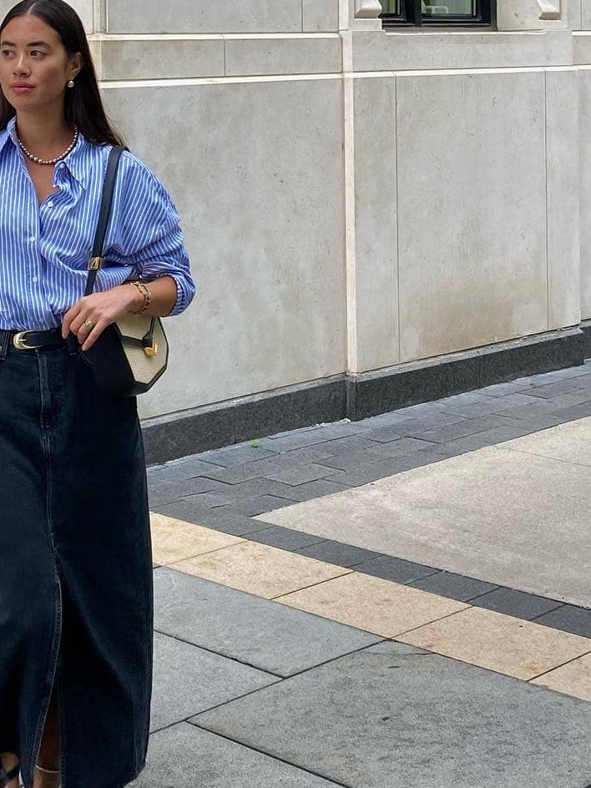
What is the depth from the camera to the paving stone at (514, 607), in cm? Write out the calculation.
Edges: (471, 600), (557, 606)
Physical span across the view: about 29.2 cm
Apparent span = sqrt((557 - 471)^2 + (606 - 600)^2) = 86 px
Focal length: about 1630 px
Distance = focal length * physical span / apparent span = 1630 * 29.2 / 86 = 553.4 cm
